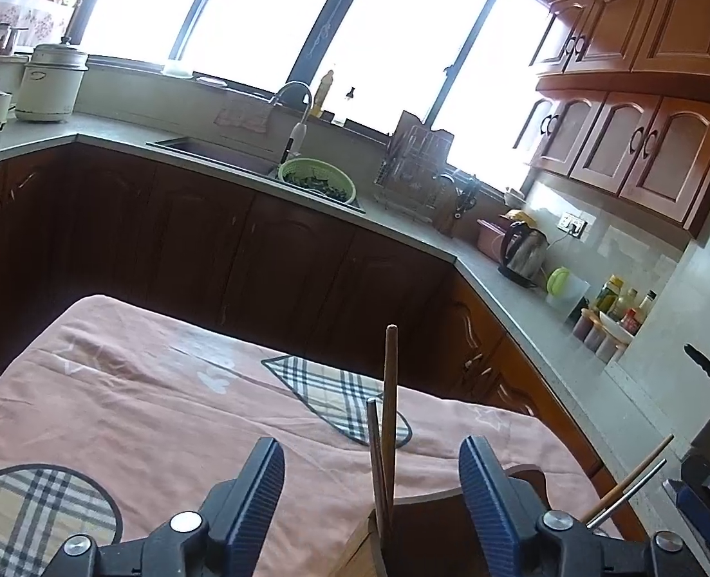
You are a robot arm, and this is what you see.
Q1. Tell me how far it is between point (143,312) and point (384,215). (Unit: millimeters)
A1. 1313 millimeters

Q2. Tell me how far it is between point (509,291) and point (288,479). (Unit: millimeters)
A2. 1292 millimeters

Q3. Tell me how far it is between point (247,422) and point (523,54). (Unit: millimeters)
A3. 2701 millimeters

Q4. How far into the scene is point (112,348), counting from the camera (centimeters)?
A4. 41.1 centimeters

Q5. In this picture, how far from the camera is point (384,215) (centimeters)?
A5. 169.9 centimeters

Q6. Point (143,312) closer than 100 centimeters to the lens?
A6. yes

